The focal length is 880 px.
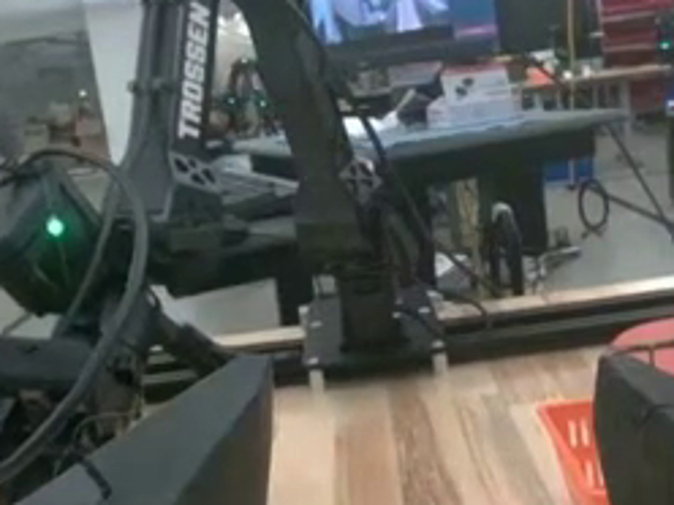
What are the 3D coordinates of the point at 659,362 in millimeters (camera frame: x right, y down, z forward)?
(230, 78, 627)

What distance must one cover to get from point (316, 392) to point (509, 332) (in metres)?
0.184

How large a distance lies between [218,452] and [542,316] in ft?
2.580

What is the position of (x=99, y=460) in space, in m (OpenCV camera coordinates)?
(-0.021, 0.018, 0.077)

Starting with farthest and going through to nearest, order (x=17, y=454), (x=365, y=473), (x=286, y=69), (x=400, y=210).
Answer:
(x=400, y=210), (x=286, y=69), (x=365, y=473), (x=17, y=454)

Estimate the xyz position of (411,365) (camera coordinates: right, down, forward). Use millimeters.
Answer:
(65, 98, 771)

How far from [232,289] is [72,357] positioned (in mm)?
750

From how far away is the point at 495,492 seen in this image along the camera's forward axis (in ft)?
1.754

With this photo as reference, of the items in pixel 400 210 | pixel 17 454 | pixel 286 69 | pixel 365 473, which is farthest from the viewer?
pixel 400 210

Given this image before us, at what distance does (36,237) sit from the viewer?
0.455 metres

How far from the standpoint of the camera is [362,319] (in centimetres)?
77.9

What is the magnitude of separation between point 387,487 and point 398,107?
0.956m

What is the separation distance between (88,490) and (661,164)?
4745 millimetres

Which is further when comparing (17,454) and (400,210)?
(400,210)

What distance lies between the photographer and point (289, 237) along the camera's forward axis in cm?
115.2

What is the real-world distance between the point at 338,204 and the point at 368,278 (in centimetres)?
8.6

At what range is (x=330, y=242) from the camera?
2.415ft

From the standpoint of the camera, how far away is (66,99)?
4.456 meters

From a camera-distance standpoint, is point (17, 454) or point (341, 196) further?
point (341, 196)

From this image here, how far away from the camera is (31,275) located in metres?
0.458

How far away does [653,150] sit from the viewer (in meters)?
4.473

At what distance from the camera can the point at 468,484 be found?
0.550 meters
